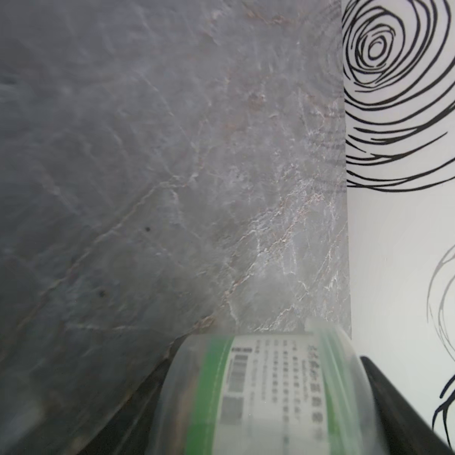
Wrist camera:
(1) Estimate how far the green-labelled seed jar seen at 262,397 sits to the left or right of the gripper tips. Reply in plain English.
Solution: Should be 0.001 metres left.
